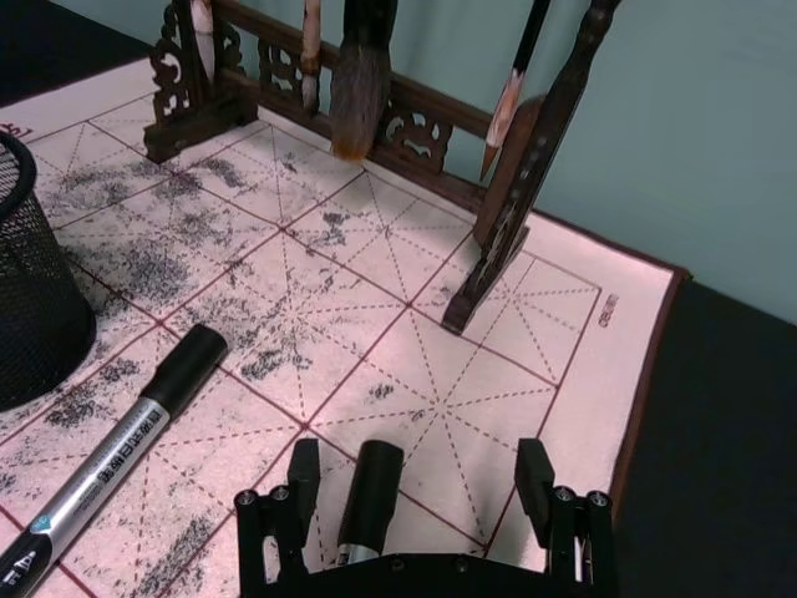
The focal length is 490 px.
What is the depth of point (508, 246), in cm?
28.8
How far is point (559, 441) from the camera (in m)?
0.25
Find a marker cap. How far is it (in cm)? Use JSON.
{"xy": [370, 484], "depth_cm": 20.6}
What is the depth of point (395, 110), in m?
0.28
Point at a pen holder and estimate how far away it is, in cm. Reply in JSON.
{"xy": [31, 299], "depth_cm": 20.3}
